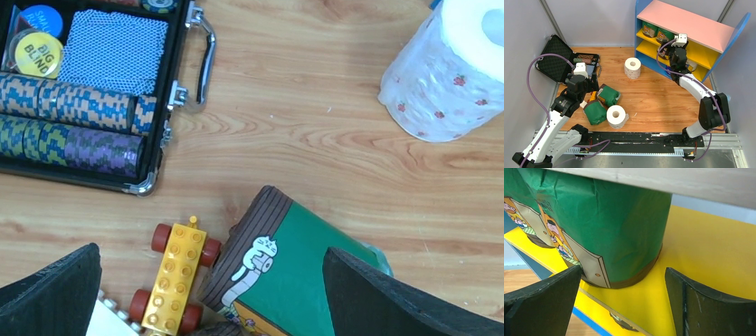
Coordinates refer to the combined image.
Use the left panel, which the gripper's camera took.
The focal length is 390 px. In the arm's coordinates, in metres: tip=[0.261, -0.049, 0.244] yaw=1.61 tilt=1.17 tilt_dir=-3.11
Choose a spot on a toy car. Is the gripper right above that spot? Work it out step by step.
Toy car: at (177, 278)
Spot straight below the gripper: (206, 288)
Offset right in the image ≈ -0.026 m
Offset up in the image ≈ 0.013 m
Image right, in the arm's axes = (cos(yaw), sin(yaw)) = (cos(1.61), sin(1.61)) = (-0.039, 0.999)
Image up, in the arm's axes = (-sin(yaw), cos(yaw)) = (-0.999, -0.039)
Move = offset right × image right + offset up × image up = -0.026 × (-0.039, 0.999) + 0.013 × (-0.999, -0.039) = (-0.012, -0.026) m
New position = tip + move = (0.261, -0.049) + (-0.012, -0.026) = (0.249, -0.075) m
Distance to move = √((-0.012)² + (-0.026)²) = 0.029 m
Lined up (within 0.02 m)? 0.029 ≥ 0.02, so no
